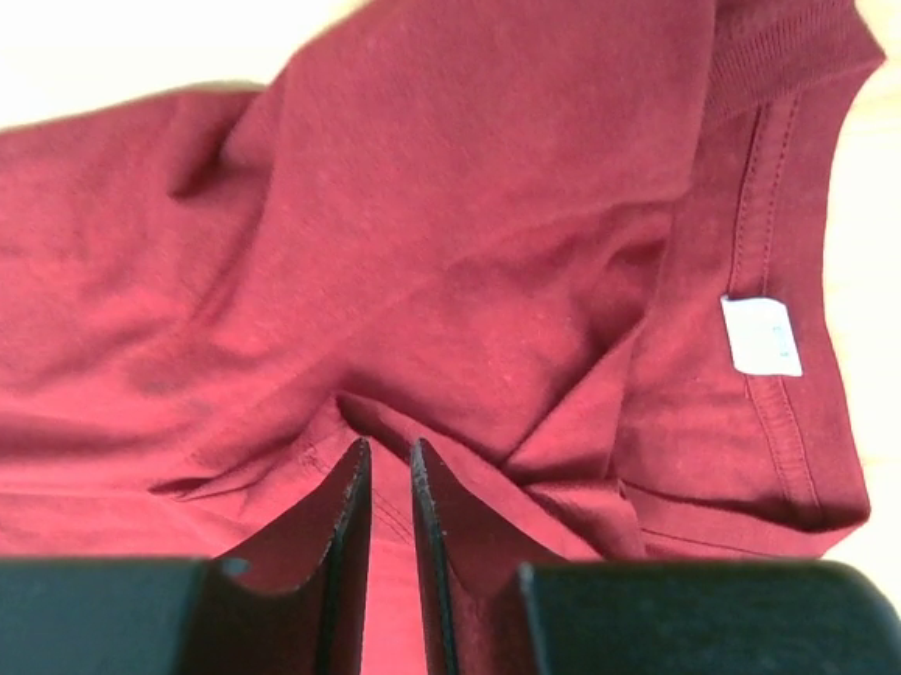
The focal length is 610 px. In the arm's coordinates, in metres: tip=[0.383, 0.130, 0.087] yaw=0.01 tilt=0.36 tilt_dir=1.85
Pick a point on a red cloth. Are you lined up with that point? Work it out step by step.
Red cloth: at (470, 234)
Spot straight below the gripper: (409, 351)
Error right in the image ≈ 0.017 m
Error up in the image ≈ 0.040 m
Image right, in the arm's axes = (cos(yaw), sin(yaw)) = (cos(0.01), sin(0.01)) = (1.000, 0.010)
Image up, in the arm's axes = (-sin(yaw), cos(yaw)) = (-0.010, 1.000)
Move = error right × image right + error up × image up = 0.017 × (1.000, 0.010) + 0.040 × (-0.010, 1.000) = (0.017, 0.040) m
Target = tip + move = (0.383, 0.130) + (0.017, 0.040) = (0.400, 0.170) m
Distance to move = √(0.017² + 0.040²) = 0.043 m
Lined up (within 0.02 m)? 0.043 ≥ 0.02, so no
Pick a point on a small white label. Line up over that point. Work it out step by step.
Small white label: at (761, 335)
Spot straight below the gripper: (409, 351)
Error right in the image ≈ 0.108 m
Error up in the image ≈ 0.010 m
Image right, in the arm's axes = (cos(yaw), sin(yaw)) = (cos(0.01), sin(0.01)) = (1.000, 0.010)
Image up, in the arm's axes = (-sin(yaw), cos(yaw)) = (-0.010, 1.000)
Move = error right × image right + error up × image up = 0.108 × (1.000, 0.010) + 0.010 × (-0.010, 1.000) = (0.108, 0.011) m
Target = tip + move = (0.383, 0.130) + (0.108, 0.011) = (0.491, 0.141) m
Distance to move = √(0.108² + 0.011²) = 0.109 m
Lined up before the move (within 0.02 m)? 0.109 ≥ 0.02, so no
